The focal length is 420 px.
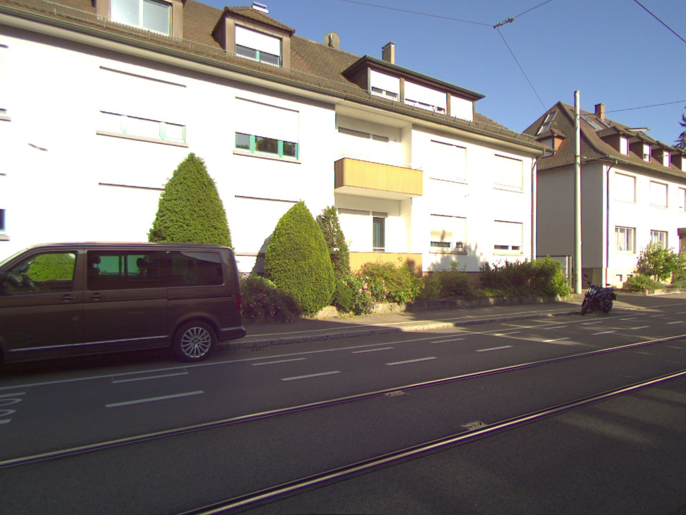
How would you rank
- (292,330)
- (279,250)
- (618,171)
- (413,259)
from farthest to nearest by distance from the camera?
(618,171), (413,259), (279,250), (292,330)

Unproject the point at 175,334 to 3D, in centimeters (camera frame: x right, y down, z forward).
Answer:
(-279, 123, 695)

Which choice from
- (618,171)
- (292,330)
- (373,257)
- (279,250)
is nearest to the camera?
(292,330)

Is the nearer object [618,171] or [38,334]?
[38,334]

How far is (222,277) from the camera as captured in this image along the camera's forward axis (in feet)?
24.2

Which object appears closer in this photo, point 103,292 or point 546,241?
point 103,292

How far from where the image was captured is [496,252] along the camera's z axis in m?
19.8

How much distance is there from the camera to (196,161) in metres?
10.9

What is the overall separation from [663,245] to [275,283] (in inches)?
1024

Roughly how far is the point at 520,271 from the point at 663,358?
11.0 m

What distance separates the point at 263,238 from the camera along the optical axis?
1368cm

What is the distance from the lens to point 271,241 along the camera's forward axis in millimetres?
12166

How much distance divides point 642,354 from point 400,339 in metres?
4.29

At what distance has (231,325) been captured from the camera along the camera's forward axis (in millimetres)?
7444

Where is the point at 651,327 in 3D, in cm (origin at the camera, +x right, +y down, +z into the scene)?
(782, 169, 1080)

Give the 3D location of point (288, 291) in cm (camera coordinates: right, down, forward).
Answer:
(-152, 91, 1167)

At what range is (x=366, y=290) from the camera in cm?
1293

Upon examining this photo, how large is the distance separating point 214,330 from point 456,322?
7159 mm

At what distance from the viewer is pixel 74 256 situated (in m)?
6.25

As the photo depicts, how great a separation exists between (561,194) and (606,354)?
22318mm

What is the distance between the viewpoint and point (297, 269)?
1171cm

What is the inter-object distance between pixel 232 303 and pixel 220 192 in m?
6.15

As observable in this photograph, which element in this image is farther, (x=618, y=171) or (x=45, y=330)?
(x=618, y=171)
